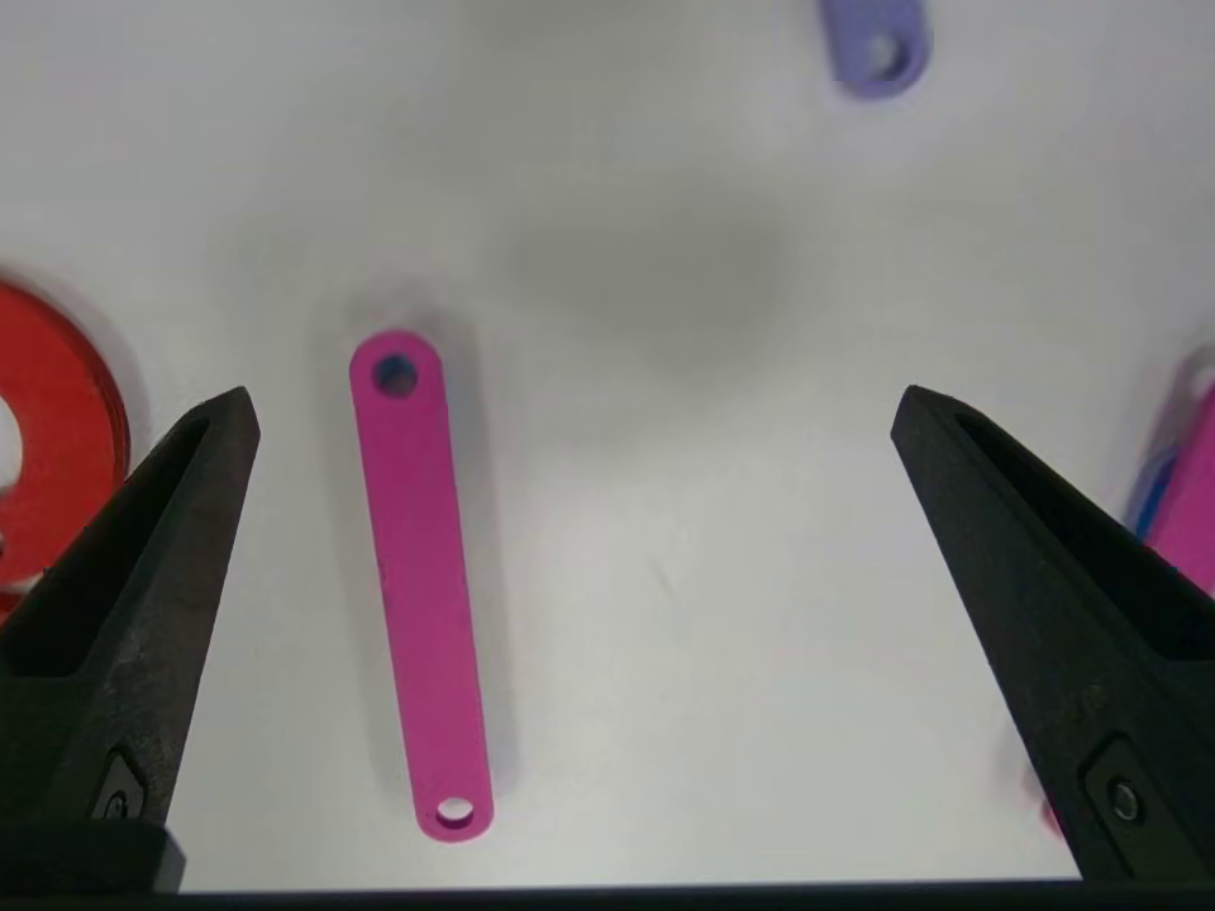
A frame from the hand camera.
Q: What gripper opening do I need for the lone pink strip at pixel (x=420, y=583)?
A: 0.020 m.
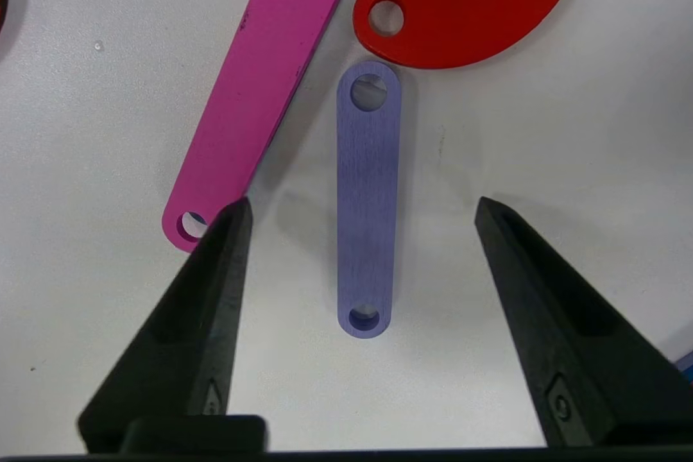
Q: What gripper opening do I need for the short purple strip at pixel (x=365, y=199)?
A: 0.018 m.
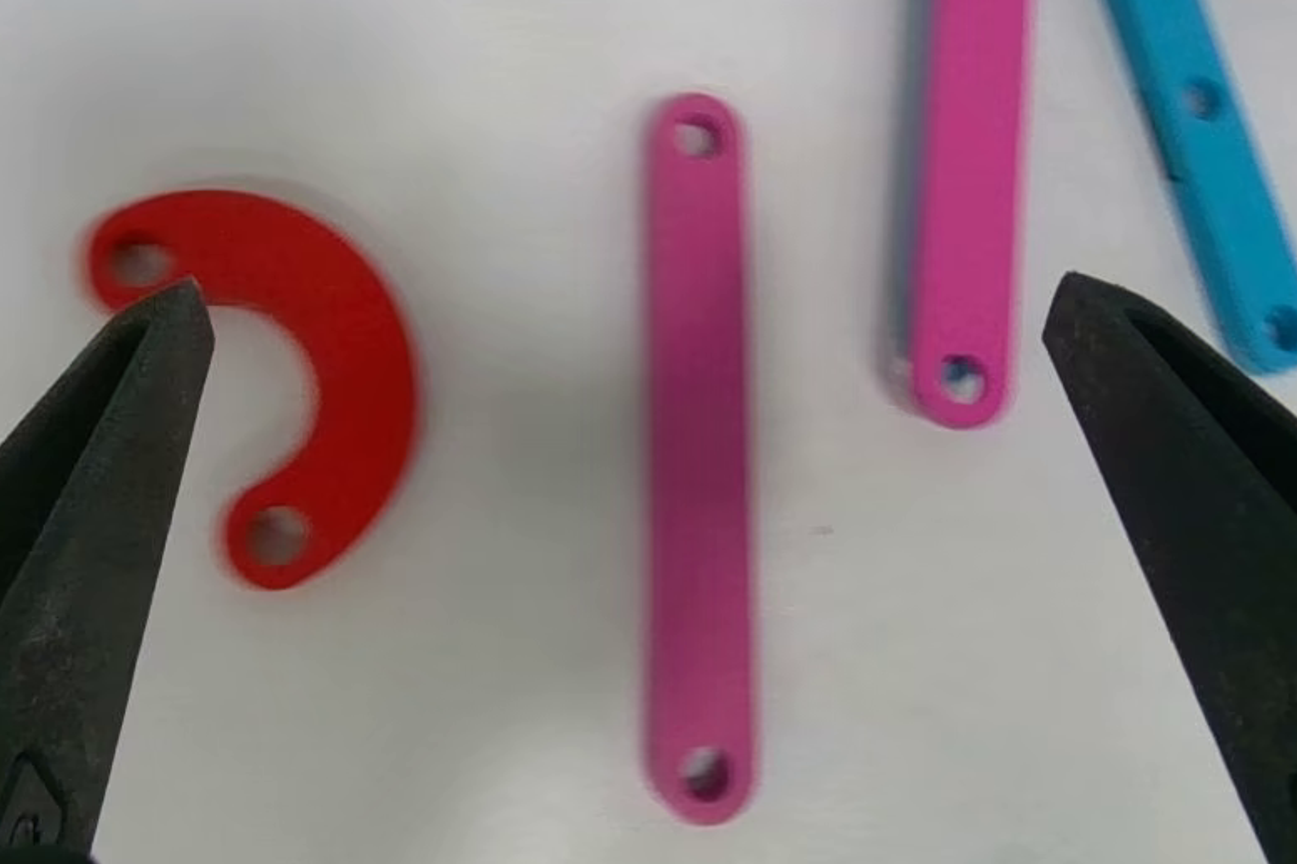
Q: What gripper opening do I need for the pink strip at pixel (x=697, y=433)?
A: 0.019 m.
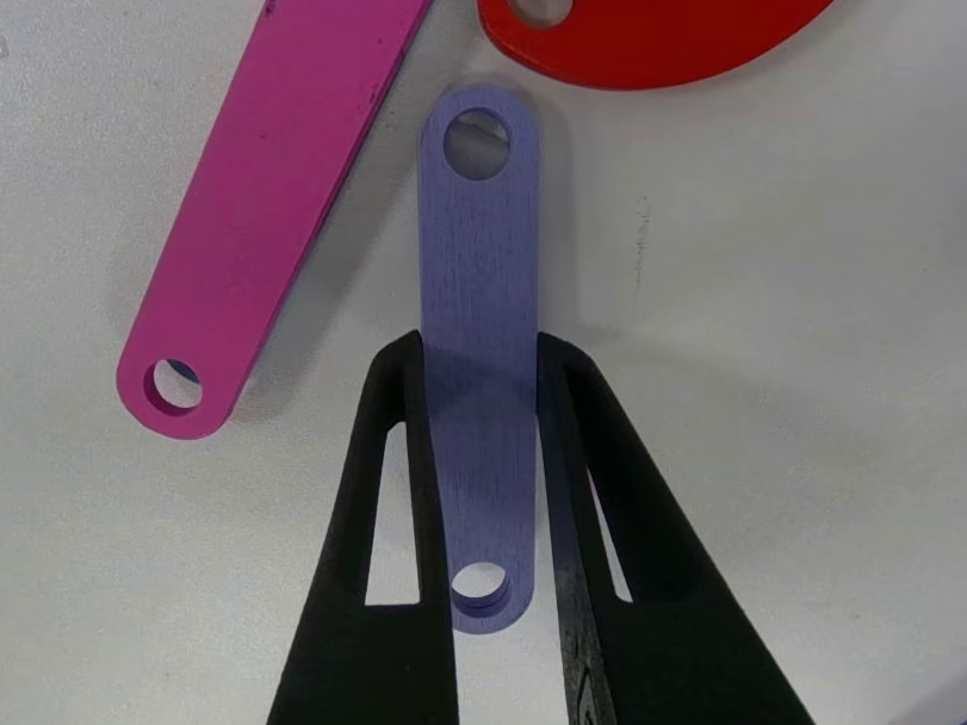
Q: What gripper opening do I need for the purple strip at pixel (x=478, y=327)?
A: 0.017 m.
